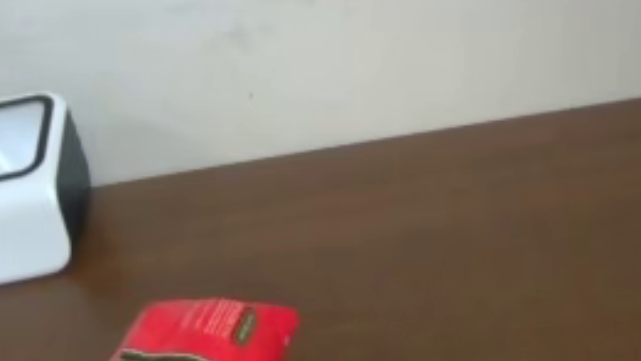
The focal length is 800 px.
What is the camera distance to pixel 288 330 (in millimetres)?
388

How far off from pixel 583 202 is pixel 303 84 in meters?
0.236

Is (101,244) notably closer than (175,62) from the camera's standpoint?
Yes

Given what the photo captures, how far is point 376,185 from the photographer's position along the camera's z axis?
56.6 cm

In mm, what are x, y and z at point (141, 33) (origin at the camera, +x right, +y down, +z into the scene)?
(-133, -109, 608)

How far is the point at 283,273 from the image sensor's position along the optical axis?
1.580ft

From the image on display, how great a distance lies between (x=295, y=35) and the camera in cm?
60.6

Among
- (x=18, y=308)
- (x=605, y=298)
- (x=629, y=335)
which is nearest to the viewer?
(x=629, y=335)

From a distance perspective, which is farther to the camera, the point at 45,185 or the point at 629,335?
the point at 45,185

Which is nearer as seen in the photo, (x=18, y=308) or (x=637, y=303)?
(x=637, y=303)

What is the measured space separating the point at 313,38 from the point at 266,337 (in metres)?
0.296

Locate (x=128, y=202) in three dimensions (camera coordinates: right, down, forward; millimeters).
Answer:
(-147, 18, 619)

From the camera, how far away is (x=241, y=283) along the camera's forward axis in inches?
18.97

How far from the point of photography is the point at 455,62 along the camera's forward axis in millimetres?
611

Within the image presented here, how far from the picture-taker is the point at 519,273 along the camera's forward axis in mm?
434

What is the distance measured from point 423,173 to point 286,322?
0.216 m

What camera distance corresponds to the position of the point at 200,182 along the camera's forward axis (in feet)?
2.058

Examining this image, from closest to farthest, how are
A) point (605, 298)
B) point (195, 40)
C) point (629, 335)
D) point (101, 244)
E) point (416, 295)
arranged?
point (629, 335), point (605, 298), point (416, 295), point (101, 244), point (195, 40)

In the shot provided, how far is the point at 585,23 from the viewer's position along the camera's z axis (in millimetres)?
596

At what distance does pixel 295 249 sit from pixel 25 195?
0.176 meters

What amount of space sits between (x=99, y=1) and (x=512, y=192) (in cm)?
32.8

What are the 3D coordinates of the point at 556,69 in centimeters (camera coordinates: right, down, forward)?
(18.1, -8.4, 61.2)

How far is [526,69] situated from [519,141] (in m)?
0.063
